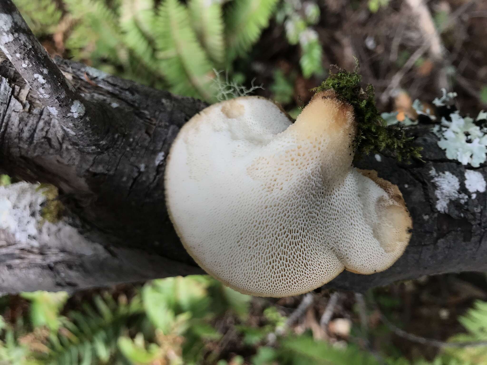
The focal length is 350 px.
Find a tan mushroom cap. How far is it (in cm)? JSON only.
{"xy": [280, 198], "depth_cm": 10.6}
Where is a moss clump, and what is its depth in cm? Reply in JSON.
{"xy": [370, 118], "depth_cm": 10.7}
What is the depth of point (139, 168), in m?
0.130
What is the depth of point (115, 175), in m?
0.127
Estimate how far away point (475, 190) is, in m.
0.127
